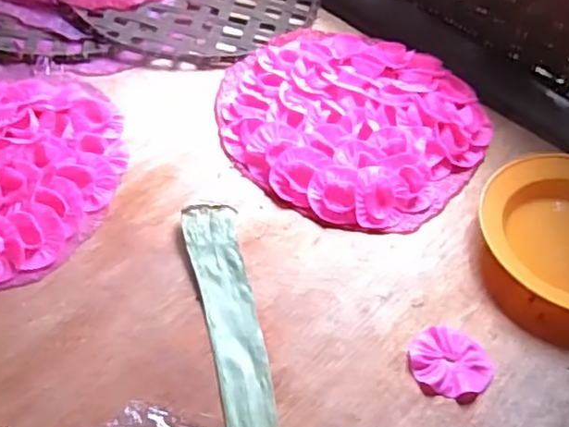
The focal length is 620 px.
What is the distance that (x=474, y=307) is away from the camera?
66.0 cm

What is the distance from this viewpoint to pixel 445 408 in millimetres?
581

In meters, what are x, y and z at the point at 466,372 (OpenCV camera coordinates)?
(0.176, 0.154, 0.602)

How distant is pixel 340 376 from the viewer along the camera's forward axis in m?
0.592

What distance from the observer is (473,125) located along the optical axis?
2.651 ft

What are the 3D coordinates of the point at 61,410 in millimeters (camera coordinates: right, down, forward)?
(-200, 177, 536)

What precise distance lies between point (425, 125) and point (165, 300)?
1.282 ft

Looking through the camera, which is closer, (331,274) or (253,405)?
(253,405)

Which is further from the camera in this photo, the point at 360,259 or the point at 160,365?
the point at 360,259

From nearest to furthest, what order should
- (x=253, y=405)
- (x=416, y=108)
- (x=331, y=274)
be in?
(x=253, y=405) → (x=331, y=274) → (x=416, y=108)

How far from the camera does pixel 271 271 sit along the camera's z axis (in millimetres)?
661

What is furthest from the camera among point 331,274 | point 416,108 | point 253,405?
point 416,108

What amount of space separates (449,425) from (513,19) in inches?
24.95

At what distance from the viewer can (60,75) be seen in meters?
0.798

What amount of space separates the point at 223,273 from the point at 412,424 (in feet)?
0.780

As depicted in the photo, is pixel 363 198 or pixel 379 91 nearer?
pixel 363 198

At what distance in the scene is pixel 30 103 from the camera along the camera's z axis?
72.6cm

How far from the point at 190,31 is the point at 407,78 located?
300 millimetres

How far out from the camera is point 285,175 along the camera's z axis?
0.729 metres

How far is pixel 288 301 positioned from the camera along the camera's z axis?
2.104 ft

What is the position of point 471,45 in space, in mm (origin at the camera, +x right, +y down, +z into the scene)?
(290, -259, 1017)

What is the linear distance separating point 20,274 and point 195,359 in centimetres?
19.8

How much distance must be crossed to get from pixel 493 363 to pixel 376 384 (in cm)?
12.0
